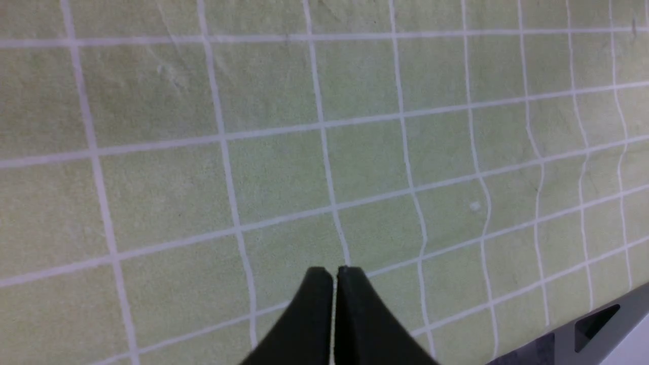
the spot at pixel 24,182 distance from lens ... 16.1 centimetres
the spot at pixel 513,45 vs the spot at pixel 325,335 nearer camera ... the spot at pixel 325,335
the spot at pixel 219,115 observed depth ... 19.3 centimetres
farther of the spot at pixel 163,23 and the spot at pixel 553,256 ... the spot at pixel 553,256
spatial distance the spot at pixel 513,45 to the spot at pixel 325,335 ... 25.3 centimetres
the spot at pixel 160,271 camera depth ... 18.3 centimetres
